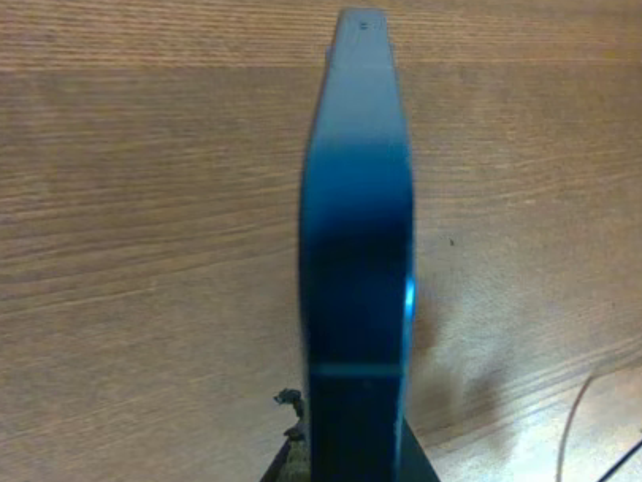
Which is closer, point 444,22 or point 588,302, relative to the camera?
point 444,22

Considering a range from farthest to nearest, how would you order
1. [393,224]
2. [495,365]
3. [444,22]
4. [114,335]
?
1. [495,365]
2. [444,22]
3. [114,335]
4. [393,224]

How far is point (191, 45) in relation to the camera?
0.26 meters

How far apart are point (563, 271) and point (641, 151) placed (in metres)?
0.14

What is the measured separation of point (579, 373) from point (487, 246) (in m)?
0.16

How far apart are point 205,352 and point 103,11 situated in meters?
0.17

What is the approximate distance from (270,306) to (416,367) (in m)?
0.12

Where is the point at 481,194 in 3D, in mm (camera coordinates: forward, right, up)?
(359, 114, 33)

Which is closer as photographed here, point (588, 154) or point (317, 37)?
point (317, 37)

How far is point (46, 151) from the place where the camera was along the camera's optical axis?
241mm

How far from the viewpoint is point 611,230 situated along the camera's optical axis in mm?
430

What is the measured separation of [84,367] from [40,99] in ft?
0.41

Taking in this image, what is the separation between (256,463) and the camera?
11.76 inches

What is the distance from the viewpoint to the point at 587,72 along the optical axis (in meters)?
0.40

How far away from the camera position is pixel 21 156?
0.776 ft

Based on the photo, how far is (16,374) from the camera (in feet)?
0.80

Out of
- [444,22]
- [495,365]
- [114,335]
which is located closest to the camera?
[114,335]

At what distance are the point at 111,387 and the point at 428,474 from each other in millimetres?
228

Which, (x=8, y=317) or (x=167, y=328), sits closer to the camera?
(x=8, y=317)

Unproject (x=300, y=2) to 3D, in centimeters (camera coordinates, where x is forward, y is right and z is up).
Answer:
(28.8, -1.1, 13.1)

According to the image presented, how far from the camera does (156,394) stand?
271 mm

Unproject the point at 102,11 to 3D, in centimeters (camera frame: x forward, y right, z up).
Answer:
(24.6, -10.0, 10.5)

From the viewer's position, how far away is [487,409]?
1.247ft
